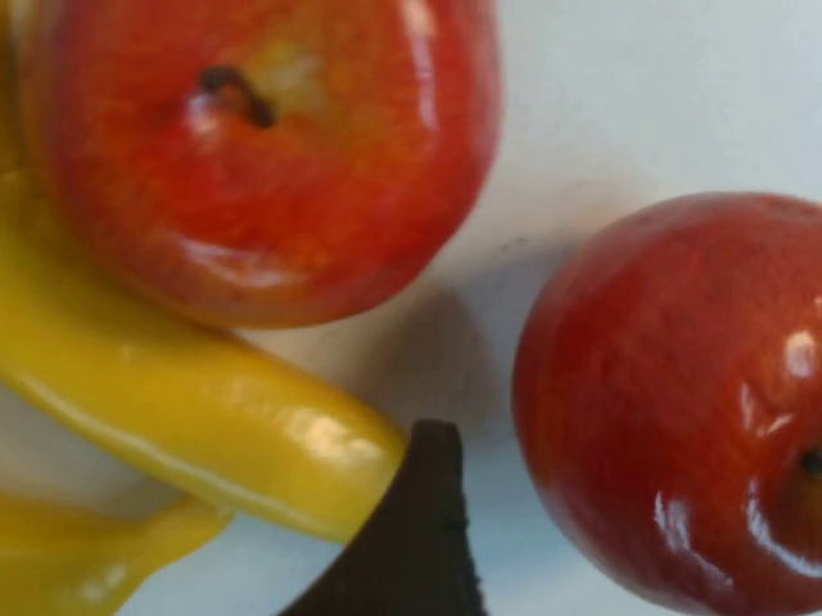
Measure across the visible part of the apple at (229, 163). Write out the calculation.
Physical size ≈ 7.3 cm
Endpoints: (34, 163), (492, 163)
Size in pixels = 492 - 34 = 458 px
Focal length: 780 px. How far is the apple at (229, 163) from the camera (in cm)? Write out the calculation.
Distance = focal length × physical size / size in pixels = 780 × 7.3 / 458 = 12.4 cm
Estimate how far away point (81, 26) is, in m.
0.108
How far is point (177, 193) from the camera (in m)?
0.113
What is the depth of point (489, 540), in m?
0.207
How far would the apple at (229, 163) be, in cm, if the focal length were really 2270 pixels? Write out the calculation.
Distance = focal length × physical size / size in pixels = 2270 × 7.3 / 458 = 36.2 cm
